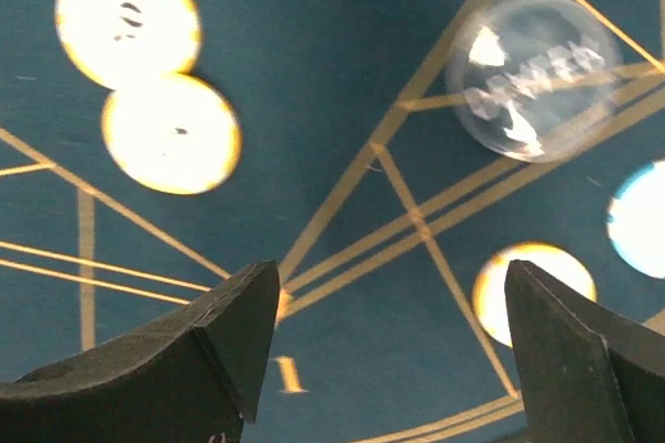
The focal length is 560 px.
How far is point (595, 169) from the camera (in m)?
0.18
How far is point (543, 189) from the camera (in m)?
0.18
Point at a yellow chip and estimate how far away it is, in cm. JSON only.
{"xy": [128, 26], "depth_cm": 17.0}
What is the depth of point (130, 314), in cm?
20.1
